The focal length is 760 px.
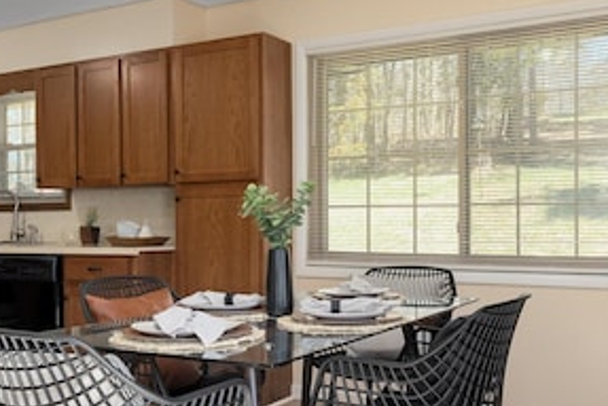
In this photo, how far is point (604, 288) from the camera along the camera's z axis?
3.71 meters

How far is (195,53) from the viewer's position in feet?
15.3

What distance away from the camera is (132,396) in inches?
63.6

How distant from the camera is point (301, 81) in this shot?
466 cm

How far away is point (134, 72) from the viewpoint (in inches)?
194

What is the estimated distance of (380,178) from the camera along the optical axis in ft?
14.6

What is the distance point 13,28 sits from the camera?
5.71 meters

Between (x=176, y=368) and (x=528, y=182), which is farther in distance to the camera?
(x=528, y=182)

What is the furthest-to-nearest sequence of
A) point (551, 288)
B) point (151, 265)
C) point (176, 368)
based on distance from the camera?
point (151, 265) → point (551, 288) → point (176, 368)

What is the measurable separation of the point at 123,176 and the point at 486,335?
11.2ft

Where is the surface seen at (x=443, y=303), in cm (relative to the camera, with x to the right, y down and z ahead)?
(53, 38, 286)

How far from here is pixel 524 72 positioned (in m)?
3.98

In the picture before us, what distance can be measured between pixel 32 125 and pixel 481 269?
3820 millimetres

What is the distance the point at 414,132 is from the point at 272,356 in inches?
105

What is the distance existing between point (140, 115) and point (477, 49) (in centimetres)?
217

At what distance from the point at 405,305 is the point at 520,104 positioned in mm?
1672

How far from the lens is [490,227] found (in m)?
4.09

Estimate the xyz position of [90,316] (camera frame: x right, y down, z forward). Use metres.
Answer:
(-0.79, 0.42, 2.81)

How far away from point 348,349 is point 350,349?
0.01m

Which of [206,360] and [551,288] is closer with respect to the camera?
[206,360]

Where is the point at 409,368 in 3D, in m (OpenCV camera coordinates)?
(0.28, 0.44, 2.01)

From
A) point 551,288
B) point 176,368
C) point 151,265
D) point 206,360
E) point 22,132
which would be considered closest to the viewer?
point 206,360
